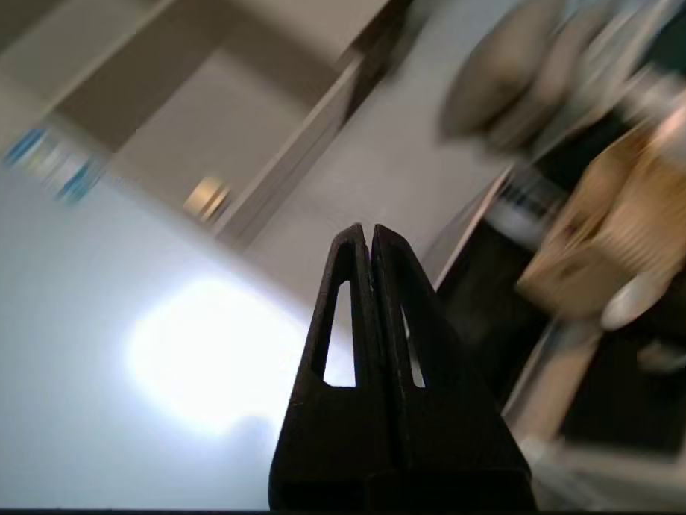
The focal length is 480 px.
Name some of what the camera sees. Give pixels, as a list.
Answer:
- door [74, 375]

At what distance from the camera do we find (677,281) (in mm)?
812

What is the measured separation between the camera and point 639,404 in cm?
72.8

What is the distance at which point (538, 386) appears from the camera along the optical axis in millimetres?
1011

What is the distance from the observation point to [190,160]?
4.623ft

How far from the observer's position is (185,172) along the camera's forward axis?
1.397 metres

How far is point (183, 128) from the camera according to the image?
143.2 centimetres

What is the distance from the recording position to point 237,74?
1502mm

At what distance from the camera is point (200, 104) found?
1459 mm
